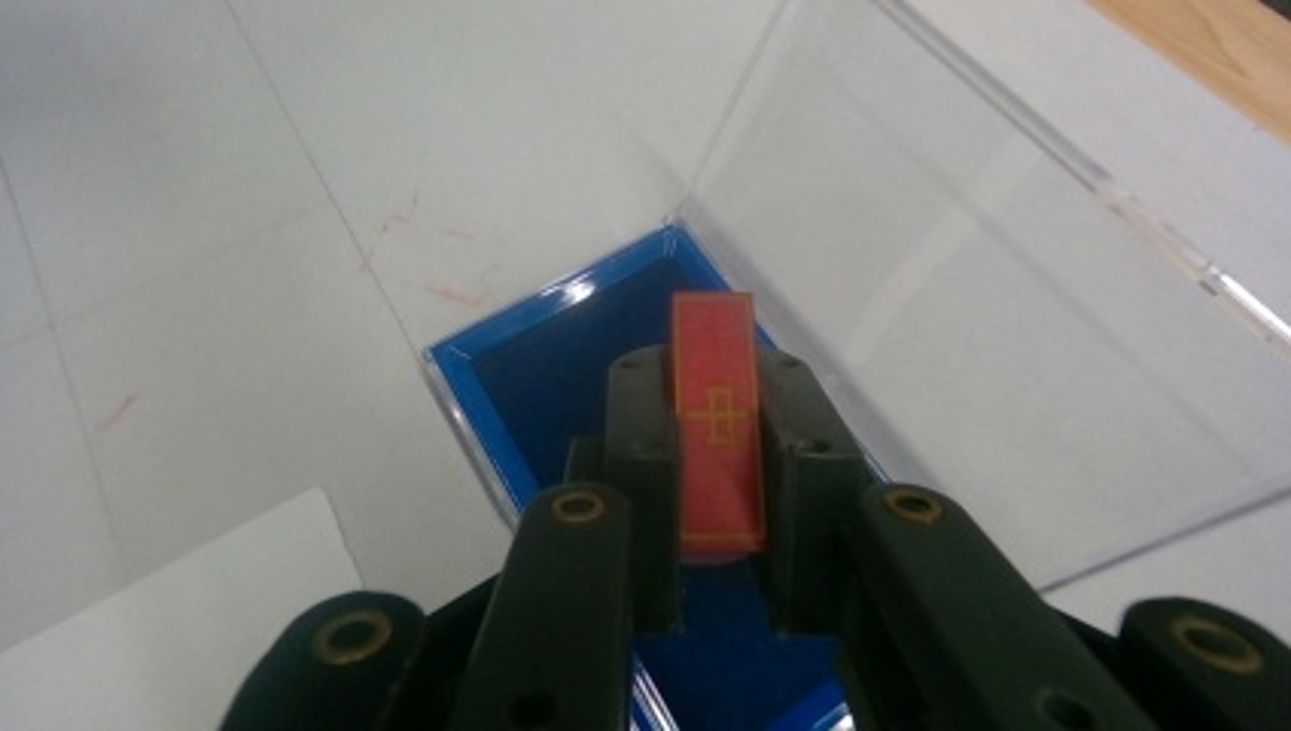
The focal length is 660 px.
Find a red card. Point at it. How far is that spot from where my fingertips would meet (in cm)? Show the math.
Where the fingertips would meet: at (696, 403), depth: about 11.2 cm
Red card: at (714, 357), depth: about 9.3 cm
Ahead = object depth - fingertip depth = 9.3 - 11.2 = -1.9 cm
Right of the fingertips: about 0.1 cm
Down from the fingertips: about -0.7 cm
Distance = sqrt(ahead^2 + right^2 + down^2) = sqrt((-1.9)^2 + 0.1^2 + (-0.7)^2) = 2.0 cm
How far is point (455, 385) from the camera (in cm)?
17.8
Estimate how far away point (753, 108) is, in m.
0.241
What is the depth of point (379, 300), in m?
0.208
